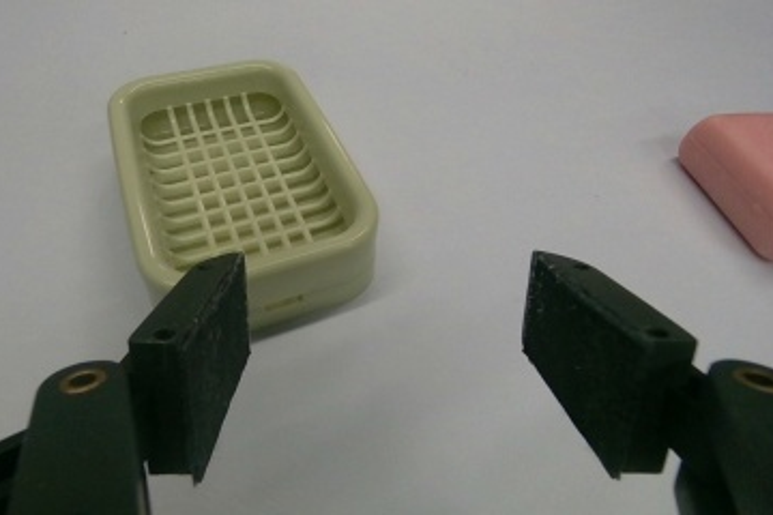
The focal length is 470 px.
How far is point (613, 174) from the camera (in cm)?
23.6
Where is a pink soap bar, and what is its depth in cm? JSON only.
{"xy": [735, 153], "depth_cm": 21.2}
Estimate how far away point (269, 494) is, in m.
0.138
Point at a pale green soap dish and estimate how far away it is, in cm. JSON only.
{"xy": [243, 183], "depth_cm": 19.9}
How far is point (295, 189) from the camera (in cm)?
19.1
